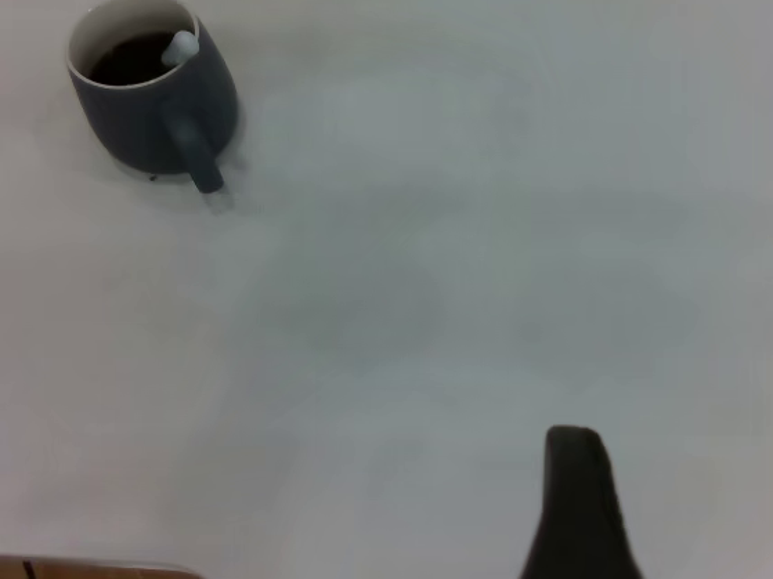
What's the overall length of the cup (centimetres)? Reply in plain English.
Estimated 13.5cm.
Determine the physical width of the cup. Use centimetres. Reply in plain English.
Roughly 9.4cm.
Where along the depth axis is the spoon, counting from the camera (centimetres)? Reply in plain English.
It's about 50.8cm away.
